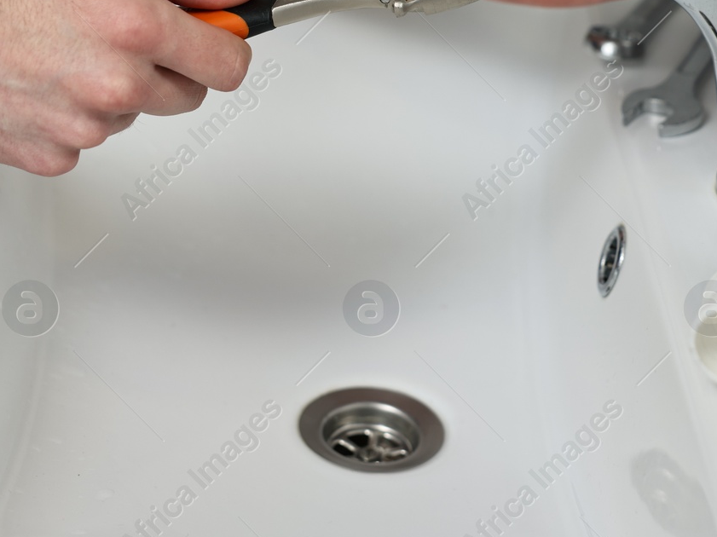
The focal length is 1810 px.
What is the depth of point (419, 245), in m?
0.856
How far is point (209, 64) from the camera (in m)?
0.703
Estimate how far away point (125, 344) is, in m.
0.792
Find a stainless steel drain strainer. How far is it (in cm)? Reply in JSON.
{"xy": [371, 430], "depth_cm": 78.9}
